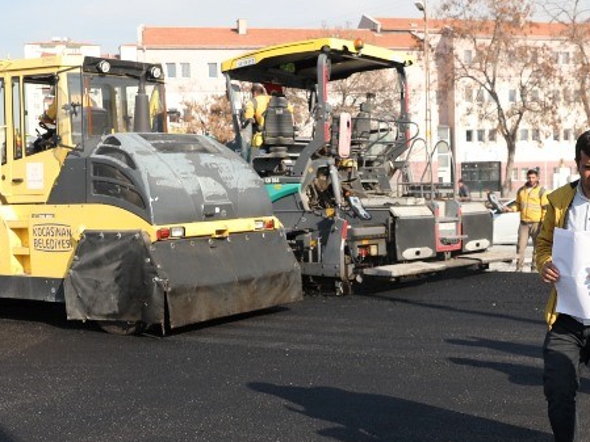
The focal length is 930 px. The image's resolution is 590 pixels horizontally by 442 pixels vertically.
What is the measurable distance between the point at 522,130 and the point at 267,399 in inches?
2469

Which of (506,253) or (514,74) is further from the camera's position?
(514,74)

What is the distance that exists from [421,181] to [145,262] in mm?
5808

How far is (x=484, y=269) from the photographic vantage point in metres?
14.6

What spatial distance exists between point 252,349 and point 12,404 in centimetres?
232

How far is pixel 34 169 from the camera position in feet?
34.4

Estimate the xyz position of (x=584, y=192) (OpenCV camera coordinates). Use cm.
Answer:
(140, -15, 439)

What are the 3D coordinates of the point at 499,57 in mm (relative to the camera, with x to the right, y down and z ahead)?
(9363, -7533, 42085)

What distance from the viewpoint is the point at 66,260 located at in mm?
9995

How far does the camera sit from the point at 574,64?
42945 millimetres

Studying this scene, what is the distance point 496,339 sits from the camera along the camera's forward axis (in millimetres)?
8671

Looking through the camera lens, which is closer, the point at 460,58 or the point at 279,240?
the point at 279,240

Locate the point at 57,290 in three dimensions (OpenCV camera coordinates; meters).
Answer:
(-2.43, 0.73, 10.06)

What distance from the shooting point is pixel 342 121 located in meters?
11.9

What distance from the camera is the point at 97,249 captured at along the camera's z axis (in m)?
9.43

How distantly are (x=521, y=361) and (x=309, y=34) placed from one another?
203 ft

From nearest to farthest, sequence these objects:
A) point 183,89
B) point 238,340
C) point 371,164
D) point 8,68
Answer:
point 238,340
point 8,68
point 371,164
point 183,89

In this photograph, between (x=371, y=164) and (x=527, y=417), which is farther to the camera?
(x=371, y=164)

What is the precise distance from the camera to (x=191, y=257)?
9.40m

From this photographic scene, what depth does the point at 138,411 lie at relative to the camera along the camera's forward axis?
663 cm

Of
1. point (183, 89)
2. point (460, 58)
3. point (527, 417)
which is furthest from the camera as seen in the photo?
point (183, 89)

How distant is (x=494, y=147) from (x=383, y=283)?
185 ft

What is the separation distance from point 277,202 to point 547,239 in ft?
25.5
